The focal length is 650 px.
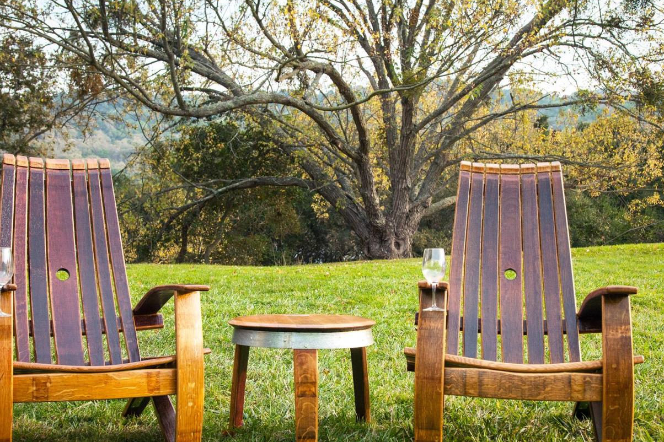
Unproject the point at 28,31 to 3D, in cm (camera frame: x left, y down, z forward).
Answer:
(376, -235, 802)

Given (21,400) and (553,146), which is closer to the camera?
(21,400)

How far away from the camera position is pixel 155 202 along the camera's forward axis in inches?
590

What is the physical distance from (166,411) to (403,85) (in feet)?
28.4

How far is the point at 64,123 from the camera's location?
40.2 ft

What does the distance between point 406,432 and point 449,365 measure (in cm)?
54

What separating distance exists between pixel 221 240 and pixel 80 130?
8.06m

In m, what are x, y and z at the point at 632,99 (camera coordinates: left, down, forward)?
(-5.62, -2.27, 12.52)

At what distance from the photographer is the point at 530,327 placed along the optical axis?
3.11 m

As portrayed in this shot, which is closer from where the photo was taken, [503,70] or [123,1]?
[123,1]

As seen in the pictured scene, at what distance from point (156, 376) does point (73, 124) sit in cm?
1501

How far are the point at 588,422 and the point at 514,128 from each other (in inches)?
700

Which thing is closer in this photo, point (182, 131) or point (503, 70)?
point (503, 70)

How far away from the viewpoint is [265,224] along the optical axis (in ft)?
73.1

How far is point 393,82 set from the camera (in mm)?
10961

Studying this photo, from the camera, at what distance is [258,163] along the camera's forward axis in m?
18.6

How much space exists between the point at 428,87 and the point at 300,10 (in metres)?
3.37

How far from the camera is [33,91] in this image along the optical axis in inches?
630

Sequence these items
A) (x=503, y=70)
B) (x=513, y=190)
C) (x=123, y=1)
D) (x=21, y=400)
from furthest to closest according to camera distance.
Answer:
(x=503, y=70), (x=123, y=1), (x=513, y=190), (x=21, y=400)

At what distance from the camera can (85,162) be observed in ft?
10.9

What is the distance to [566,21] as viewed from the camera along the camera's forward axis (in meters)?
12.1

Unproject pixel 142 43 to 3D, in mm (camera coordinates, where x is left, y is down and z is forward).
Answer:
(3842, -3583, 13166)

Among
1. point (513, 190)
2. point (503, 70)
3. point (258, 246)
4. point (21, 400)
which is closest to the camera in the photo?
point (21, 400)
